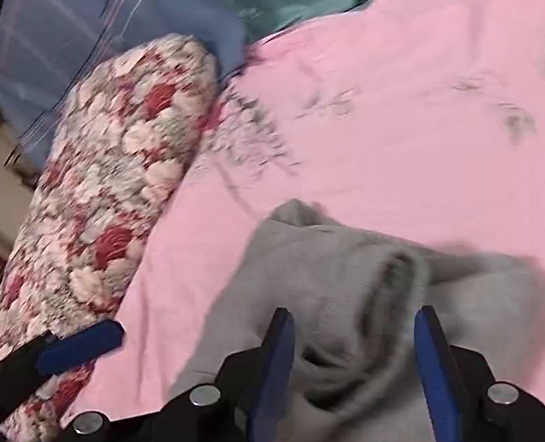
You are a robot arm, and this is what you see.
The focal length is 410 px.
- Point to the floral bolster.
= (109, 195)
